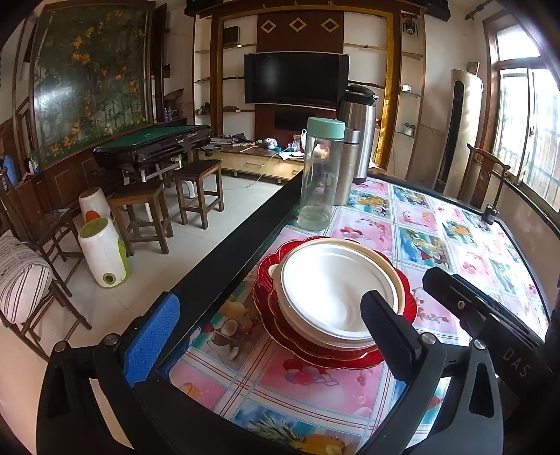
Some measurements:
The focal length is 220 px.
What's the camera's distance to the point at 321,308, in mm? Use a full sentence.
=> The point at 321,308 is at a depth of 231 mm.
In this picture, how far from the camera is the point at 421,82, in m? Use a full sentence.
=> The depth of the point at 421,82 is 1.414 m.
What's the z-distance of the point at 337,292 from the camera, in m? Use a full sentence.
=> The point at 337,292 appears at a camera distance of 0.250 m.
